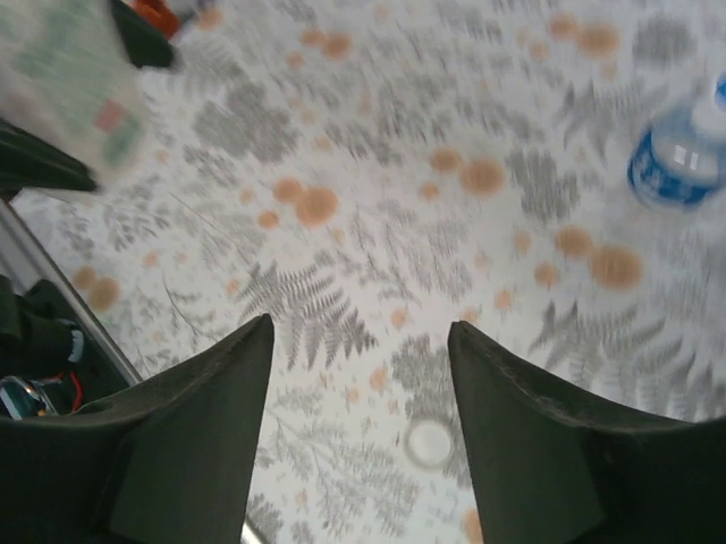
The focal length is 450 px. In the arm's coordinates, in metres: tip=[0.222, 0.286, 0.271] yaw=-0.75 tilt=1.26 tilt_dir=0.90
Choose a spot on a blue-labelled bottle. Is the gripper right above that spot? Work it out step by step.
Blue-labelled bottle: at (676, 169)
Spot straight below the gripper: (438, 403)
Offset right in the image ≈ 0.172 m
Offset up in the image ≈ 0.131 m
Image right, in the arm's axes = (cos(yaw), sin(yaw)) = (cos(-0.75), sin(-0.75)) = (0.732, -0.682)
Image up, in the arm's axes = (-sin(yaw), cos(yaw)) = (0.682, 0.732)
Move = offset right × image right + offset up × image up = 0.172 × (0.732, -0.682) + 0.131 × (0.682, 0.732) = (0.215, -0.021) m
Target = tip + move = (0.222, 0.286) + (0.215, -0.021) = (0.437, 0.265) m
Distance to move = √(0.215² + (-0.021)²) = 0.216 m
Lined up (within 0.02 m)? 0.216 ≥ 0.02, so no
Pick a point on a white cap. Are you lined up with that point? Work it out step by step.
White cap: at (709, 110)
Spot straight below the gripper: (438, 403)
Offset right in the image ≈ 0.181 m
Offset up in the image ≈ 0.146 m
Image right, in the arm's axes = (cos(yaw), sin(yaw)) = (cos(-0.75), sin(-0.75)) = (0.732, -0.682)
Image up, in the arm's axes = (-sin(yaw), cos(yaw)) = (0.682, 0.732)
Move = offset right × image right + offset up × image up = 0.181 × (0.732, -0.682) + 0.146 × (0.682, 0.732) = (0.232, -0.017) m
Target = tip + move = (0.222, 0.286) + (0.232, -0.017) = (0.454, 0.269) m
Distance to move = √(0.232² + (-0.017)²) = 0.233 m
Lined up (within 0.02 m)? 0.233 ≥ 0.02, so no
